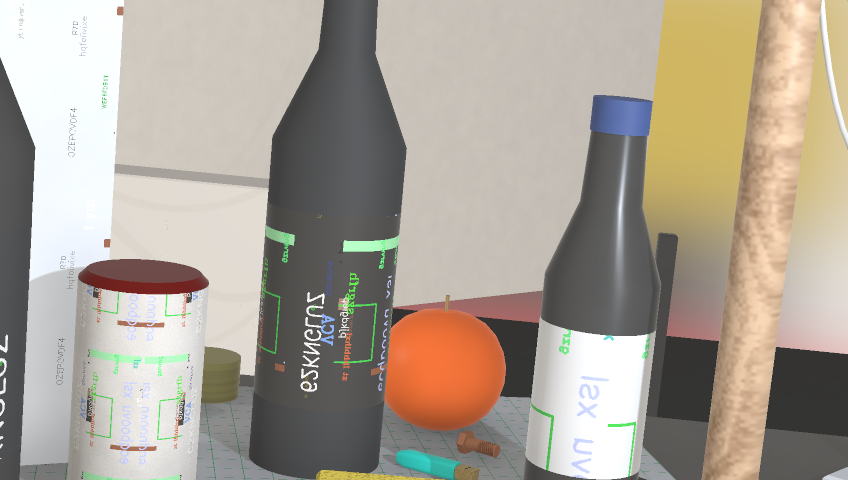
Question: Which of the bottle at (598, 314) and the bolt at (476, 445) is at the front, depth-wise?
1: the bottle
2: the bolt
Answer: 1

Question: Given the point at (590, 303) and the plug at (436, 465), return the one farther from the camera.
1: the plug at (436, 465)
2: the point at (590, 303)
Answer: 1

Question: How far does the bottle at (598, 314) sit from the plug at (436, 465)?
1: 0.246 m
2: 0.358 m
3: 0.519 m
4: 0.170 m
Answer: 4

